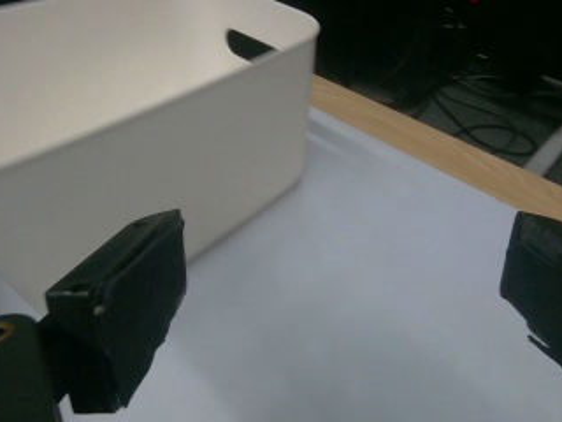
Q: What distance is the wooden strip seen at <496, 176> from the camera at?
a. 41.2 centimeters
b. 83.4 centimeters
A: a. 41.2 centimeters
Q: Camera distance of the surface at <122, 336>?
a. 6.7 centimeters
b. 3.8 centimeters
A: a. 6.7 centimeters
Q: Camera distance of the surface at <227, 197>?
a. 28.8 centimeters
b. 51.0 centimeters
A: a. 28.8 centimeters
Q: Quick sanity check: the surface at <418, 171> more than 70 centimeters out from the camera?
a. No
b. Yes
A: a. No
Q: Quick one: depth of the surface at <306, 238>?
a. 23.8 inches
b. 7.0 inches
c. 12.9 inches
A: c. 12.9 inches
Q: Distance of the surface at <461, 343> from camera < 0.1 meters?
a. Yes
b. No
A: b. No
